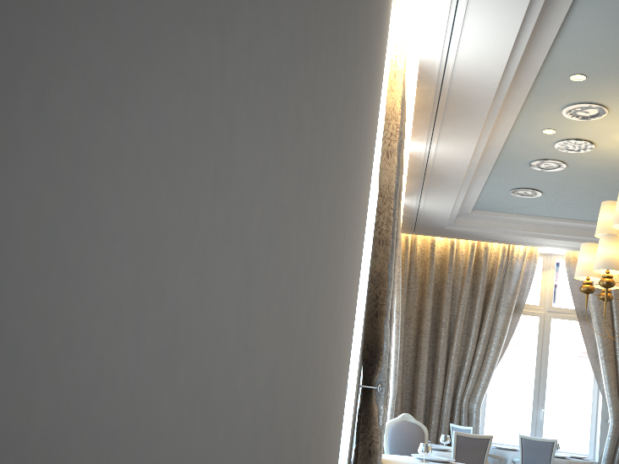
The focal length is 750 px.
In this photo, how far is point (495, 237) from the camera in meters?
11.9

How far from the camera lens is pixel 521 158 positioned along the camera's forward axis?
29.1 feet

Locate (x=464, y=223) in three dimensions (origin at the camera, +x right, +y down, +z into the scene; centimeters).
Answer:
(241, -13, 1164)

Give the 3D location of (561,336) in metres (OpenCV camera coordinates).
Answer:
(6.26, 2.61, 18.53)

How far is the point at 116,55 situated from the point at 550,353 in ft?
62.9

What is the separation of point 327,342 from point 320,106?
45.0 inches

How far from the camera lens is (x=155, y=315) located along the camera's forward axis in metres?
0.70

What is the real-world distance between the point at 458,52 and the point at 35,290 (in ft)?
18.8

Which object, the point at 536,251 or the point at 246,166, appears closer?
the point at 246,166

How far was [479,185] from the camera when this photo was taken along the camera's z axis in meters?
9.97

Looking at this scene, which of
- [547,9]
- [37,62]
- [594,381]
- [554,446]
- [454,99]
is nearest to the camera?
[37,62]

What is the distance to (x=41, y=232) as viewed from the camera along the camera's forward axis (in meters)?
0.46

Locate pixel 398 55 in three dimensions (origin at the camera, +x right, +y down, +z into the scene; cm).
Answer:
(71, -141, 603)

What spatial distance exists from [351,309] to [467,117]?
3.68 meters

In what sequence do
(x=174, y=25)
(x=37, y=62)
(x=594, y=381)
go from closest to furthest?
(x=37, y=62) → (x=174, y=25) → (x=594, y=381)

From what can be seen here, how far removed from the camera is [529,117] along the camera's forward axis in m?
7.61

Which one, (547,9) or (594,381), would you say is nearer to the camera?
(547,9)

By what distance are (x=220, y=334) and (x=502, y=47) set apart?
519 centimetres

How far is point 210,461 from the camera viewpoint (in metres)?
0.99

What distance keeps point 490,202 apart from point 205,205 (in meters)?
10.4

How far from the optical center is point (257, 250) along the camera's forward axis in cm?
117

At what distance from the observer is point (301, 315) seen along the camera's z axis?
1827 millimetres

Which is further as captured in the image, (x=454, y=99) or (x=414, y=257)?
(x=414, y=257)
